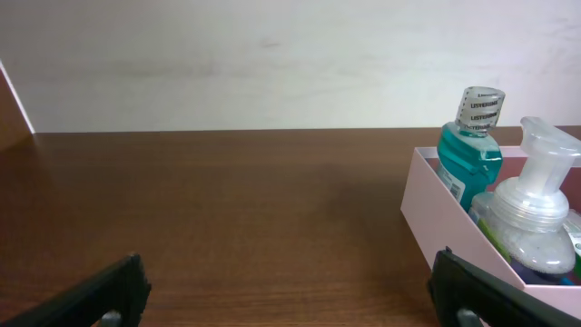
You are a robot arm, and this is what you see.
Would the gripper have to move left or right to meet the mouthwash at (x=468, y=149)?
Easy: right.
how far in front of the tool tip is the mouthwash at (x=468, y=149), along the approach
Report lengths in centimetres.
Approx. 17.0 cm.
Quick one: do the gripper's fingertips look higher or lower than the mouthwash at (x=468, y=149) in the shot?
In the shot, the gripper's fingertips appear lower than the mouthwash at (x=468, y=149).
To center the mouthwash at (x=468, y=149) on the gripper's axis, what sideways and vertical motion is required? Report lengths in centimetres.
Move 15.8 cm right and 3.1 cm down.
